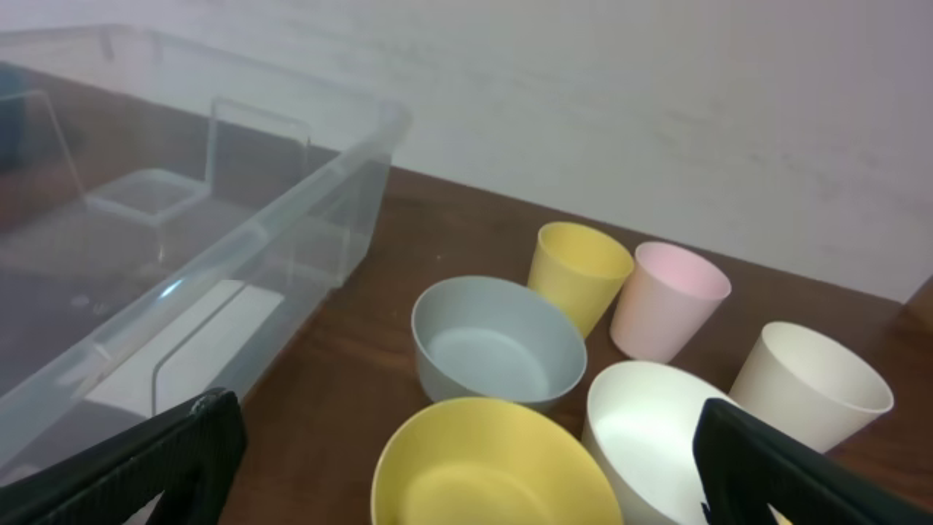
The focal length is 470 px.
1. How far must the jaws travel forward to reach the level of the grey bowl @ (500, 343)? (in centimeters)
23.8
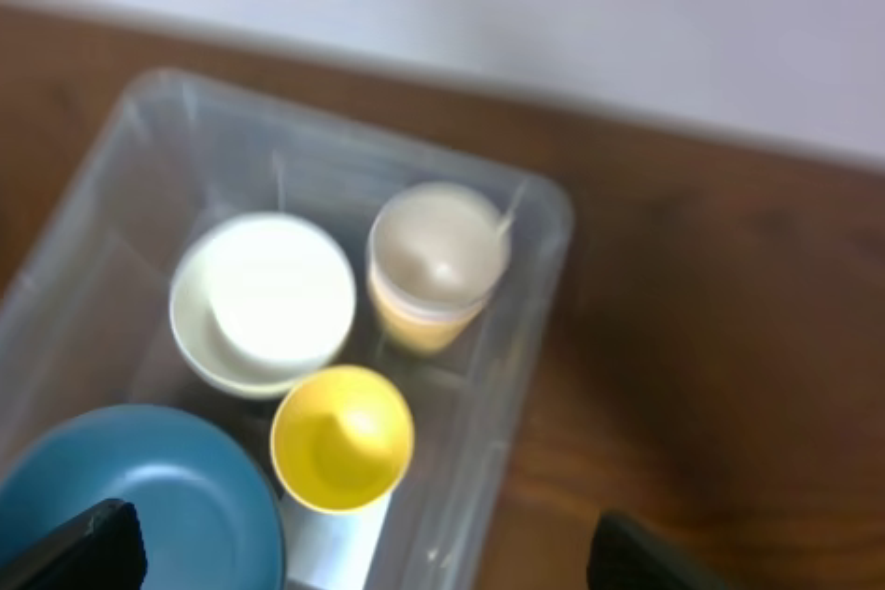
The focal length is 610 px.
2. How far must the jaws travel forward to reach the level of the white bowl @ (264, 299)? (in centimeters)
31.0
